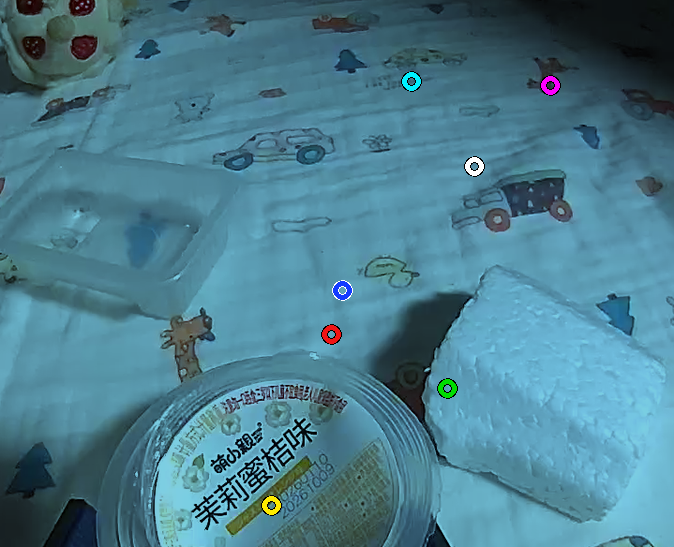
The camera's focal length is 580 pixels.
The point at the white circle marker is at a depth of 24.6 centimeters.
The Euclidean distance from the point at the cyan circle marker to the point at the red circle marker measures 17.6 centimeters.
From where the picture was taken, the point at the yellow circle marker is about 11.8 centimeters away.
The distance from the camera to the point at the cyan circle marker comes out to 30.1 centimeters.
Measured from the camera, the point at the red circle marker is 18.3 centimeters away.
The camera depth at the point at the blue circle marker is 19.6 centimeters.
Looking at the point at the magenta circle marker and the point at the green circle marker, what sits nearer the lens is the point at the green circle marker.
